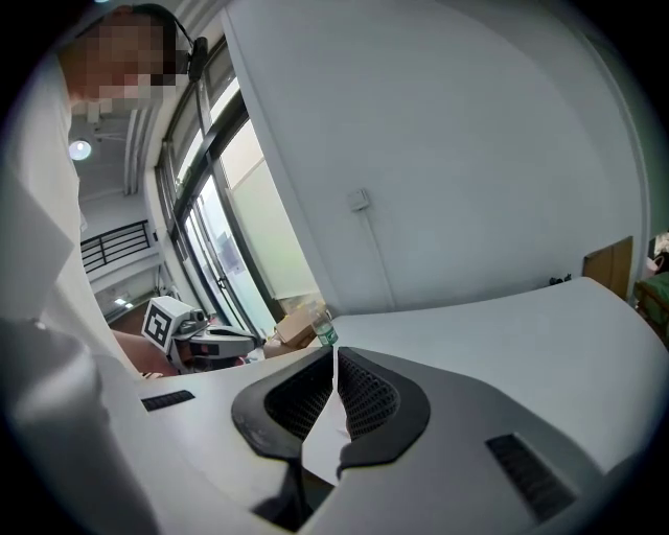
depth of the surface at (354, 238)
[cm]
68.5 centimeters

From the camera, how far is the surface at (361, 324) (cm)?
64.7 centimeters

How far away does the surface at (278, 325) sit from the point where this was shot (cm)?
76.7 centimeters

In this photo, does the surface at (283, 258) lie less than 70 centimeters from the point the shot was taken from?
No

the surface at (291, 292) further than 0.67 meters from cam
Yes

